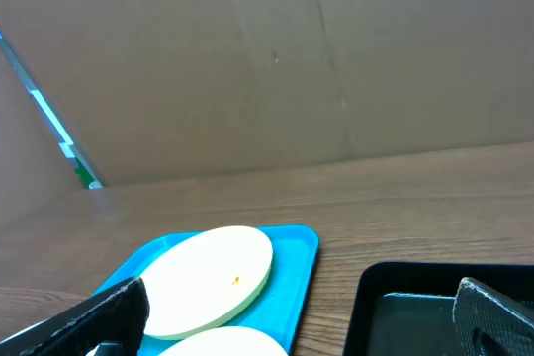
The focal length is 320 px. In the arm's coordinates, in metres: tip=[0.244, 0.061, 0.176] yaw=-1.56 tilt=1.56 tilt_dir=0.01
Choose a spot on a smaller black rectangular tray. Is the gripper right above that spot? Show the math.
Smaller black rectangular tray: pixel (400, 325)
Spot straight below the gripper: below the image
Offset right in the image ~ 0.043 m
Offset up in the image ~ 0.127 m
Image right, in the arm's axes = (cos(yaw), sin(yaw)) = (cos(-1.56), sin(-1.56)) = (0.011, -1.000)
Image up, in the arm's axes = (-sin(yaw), cos(yaw)) = (1.000, 0.011)
Move = offset right * image right + offset up * image up = 0.043 * (0.011, -1.000) + 0.127 * (1.000, 0.011) = (0.127, -0.042) m
New position = tip + move = (0.244, 0.061) + (0.127, -0.042) = (0.371, 0.019) m
Distance to move = sqrt(0.127**2 + (-0.042)**2) = 0.134 m
Lined up (within 0.02 m)? 0.134 >= 0.02, so no
